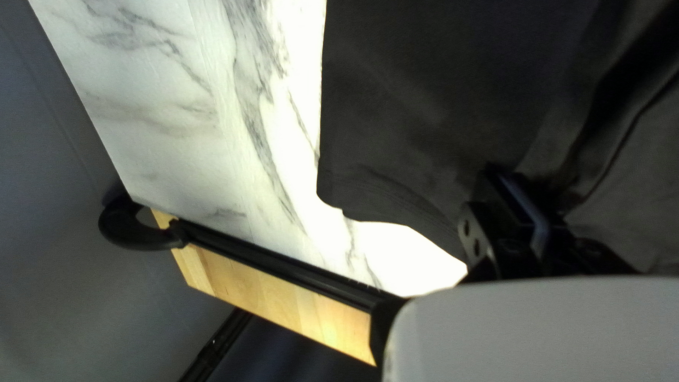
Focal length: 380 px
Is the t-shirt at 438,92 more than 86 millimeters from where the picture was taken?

yes

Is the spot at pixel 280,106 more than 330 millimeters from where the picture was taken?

no

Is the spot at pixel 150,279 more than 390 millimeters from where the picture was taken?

yes

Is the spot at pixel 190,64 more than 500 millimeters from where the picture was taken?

no

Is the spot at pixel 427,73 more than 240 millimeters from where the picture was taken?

no

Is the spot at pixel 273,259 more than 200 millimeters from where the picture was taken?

yes

